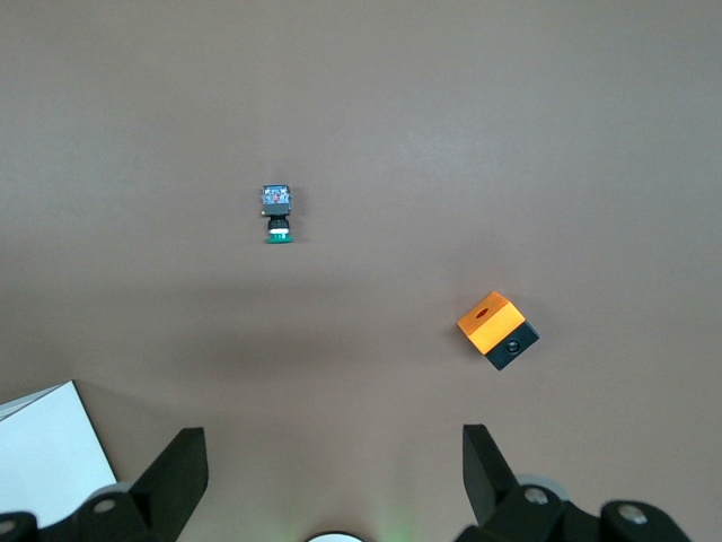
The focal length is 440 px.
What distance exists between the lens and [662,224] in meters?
0.616

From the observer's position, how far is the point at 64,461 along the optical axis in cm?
59.4

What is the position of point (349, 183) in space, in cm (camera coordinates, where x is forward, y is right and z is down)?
(61.2, -2.0, -12.5)

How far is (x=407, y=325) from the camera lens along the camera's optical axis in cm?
64.4

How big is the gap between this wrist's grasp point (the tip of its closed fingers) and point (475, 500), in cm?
5.6

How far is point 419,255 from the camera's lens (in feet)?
2.058

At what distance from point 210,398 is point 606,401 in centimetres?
60.3

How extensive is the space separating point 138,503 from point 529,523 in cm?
9.6

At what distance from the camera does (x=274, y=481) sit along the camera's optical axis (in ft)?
2.252

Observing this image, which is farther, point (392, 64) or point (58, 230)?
point (58, 230)

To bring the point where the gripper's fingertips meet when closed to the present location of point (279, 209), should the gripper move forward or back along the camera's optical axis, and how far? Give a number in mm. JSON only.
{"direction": "forward", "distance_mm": 430}

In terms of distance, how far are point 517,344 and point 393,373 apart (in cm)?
18.7

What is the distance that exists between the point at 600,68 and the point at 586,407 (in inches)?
19.20

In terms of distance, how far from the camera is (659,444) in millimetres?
669

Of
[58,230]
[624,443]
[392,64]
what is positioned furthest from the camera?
[624,443]

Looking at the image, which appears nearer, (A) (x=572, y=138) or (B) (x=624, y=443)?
(A) (x=572, y=138)

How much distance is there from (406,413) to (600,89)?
1.760 ft

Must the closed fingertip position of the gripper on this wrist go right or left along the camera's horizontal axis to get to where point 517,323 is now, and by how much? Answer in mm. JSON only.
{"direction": "right", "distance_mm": 210}

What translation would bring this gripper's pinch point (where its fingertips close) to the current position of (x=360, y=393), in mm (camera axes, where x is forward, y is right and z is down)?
(497, 6, 123)

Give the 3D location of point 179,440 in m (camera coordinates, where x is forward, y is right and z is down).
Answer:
(0.136, -0.058, 0.053)

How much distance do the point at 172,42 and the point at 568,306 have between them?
0.667 m

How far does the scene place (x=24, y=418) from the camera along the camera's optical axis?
0.553 meters

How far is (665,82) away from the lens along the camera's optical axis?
0.587 metres

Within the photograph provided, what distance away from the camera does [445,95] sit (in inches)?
23.32

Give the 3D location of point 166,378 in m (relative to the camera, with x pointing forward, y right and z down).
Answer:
(0.660, -0.300, 0.161)

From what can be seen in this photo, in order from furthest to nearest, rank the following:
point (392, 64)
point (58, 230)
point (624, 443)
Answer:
point (624, 443), point (58, 230), point (392, 64)
